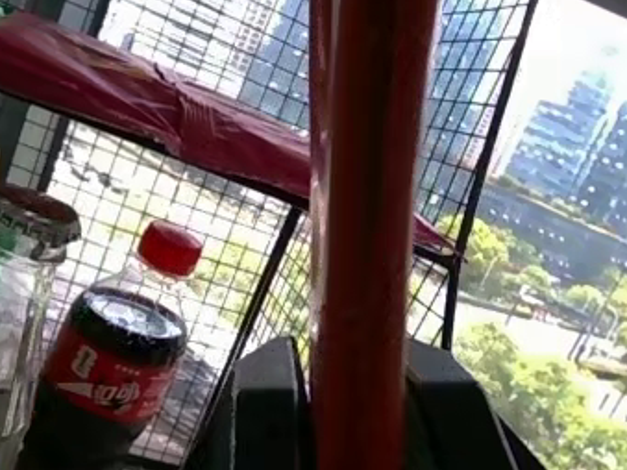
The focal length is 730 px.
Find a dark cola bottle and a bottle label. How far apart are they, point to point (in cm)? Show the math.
Dark cola bottle: pixel (119, 348), depth ≈ 34.1 cm
Bottle label: pixel (119, 389), depth ≈ 34.5 cm
Offset across the image ≈ 2.0 cm
Depth offset = 34.5 - 34.1 = 0.4 cm
Total distance = √(offset across the image² + depth offset²) = √(2.0² + 0.4²) = 2.0 cm
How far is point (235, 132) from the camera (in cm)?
21.6
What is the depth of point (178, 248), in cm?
34.7
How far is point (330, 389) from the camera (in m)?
0.06
